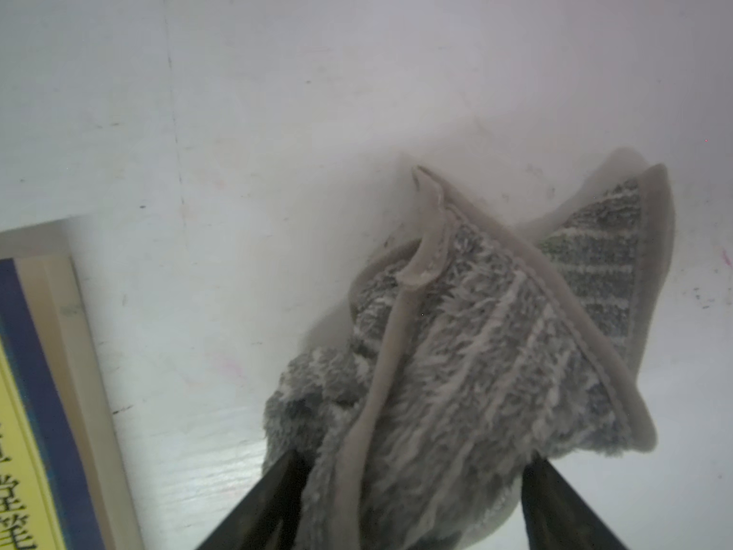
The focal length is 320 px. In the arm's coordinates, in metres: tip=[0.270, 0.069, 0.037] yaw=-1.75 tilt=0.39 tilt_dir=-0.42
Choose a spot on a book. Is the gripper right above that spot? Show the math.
Book: at (38, 503)
Spot straight below the gripper: (397, 418)
Error right in the image ~ -0.115 m
Error up in the image ~ -0.016 m
Image right, in the arm's axes = (cos(yaw), sin(yaw)) = (cos(-1.75), sin(-1.75)) = (-0.178, -0.984)
Image up, in the arm's axes = (-sin(yaw), cos(yaw)) = (0.984, -0.178)
Move = error right * image right + error up * image up = -0.115 * (-0.178, -0.984) + (-0.016) * (0.984, -0.178) = (0.005, 0.116) m
Target = tip + move = (0.270, 0.069) + (0.005, 0.116) = (0.275, 0.185) m
Length of the move = sqrt(0.005**2 + 0.116**2) = 0.116 m
Lined up (within 0.02 m)? 0.116 >= 0.02, so no
